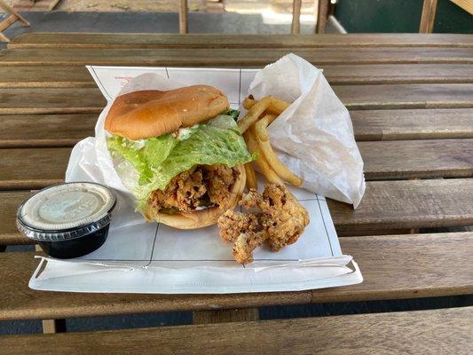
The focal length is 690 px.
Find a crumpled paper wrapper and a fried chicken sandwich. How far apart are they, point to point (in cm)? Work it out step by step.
Crumpled paper wrapper: pixel (312, 130), depth ≈ 67.5 cm
Fried chicken sandwich: pixel (179, 153), depth ≈ 60.7 cm
Offset across the image ≈ 12.6 cm
Depth offset = 67.5 - 60.7 = 6.8 cm
Distance = √(offset across the image² + depth offset²) = √(12.6² + 6.8²) = 14.3 cm
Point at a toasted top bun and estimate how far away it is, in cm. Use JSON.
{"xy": [163, 111], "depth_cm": 60.2}
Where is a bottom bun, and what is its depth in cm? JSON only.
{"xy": [201, 214], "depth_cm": 60.7}
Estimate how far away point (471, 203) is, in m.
0.644
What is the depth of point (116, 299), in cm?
54.1
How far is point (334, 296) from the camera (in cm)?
54.8
